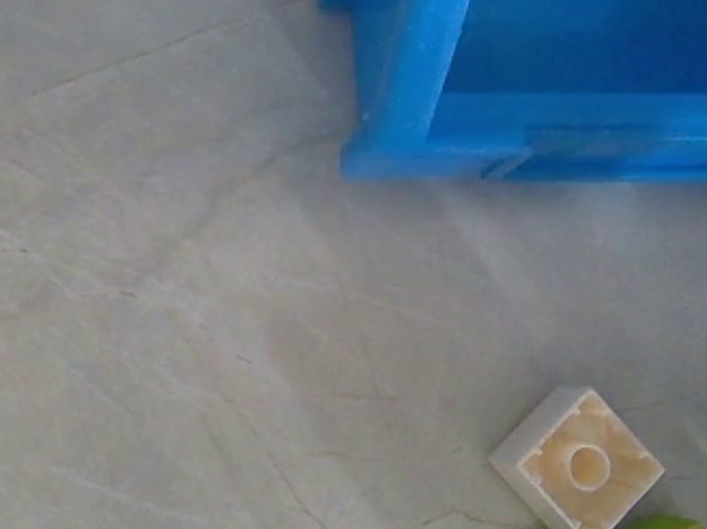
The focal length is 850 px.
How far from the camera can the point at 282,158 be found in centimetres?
25.6

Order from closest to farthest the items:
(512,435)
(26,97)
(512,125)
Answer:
(512,125)
(26,97)
(512,435)

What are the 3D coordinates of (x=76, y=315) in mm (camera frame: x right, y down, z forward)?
(-79, 14, 233)

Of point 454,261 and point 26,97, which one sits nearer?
point 26,97

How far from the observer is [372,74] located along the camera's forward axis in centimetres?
25.5

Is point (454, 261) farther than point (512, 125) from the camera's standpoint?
Yes

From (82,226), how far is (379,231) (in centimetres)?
8.9

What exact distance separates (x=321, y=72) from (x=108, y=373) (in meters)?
0.112

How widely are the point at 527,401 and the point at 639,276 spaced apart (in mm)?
55

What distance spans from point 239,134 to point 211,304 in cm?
5.2

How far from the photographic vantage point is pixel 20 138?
235mm

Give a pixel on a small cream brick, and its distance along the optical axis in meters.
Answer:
(581, 467), 0.248 meters

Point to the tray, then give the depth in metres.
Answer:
[452, 22], 0.179 metres

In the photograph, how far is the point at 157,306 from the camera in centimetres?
24.0

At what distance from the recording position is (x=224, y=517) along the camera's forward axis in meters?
0.237

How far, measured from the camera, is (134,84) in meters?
0.247

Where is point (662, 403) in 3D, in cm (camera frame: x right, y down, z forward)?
(9.5, 4.3, 27.9)

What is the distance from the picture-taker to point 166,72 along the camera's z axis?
250mm

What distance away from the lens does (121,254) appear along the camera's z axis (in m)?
0.239
